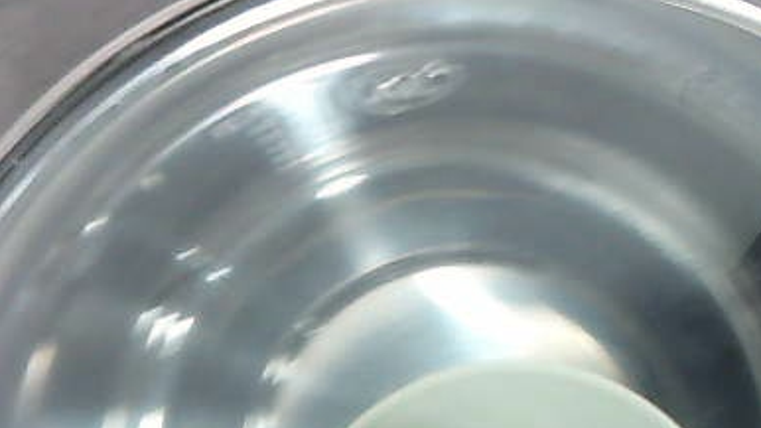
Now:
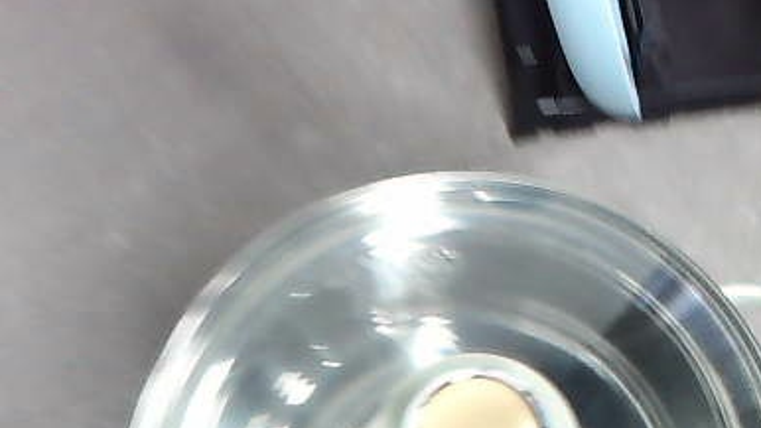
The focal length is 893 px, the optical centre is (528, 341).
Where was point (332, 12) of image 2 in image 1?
out of view
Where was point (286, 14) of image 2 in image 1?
out of view
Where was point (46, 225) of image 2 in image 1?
out of view
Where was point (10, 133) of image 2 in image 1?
out of view
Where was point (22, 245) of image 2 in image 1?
out of view
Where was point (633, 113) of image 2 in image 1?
out of view
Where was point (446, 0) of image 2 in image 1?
out of view
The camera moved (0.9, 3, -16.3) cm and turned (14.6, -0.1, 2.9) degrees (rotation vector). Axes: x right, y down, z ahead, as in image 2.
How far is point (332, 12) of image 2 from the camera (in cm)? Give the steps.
Same point in image 1: out of view, so can't triangulate
Depth by eye ~ 54.9 cm
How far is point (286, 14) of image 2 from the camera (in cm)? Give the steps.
Same point in image 1: out of view, so can't triangulate
Depth by eye ~ 54.7 cm
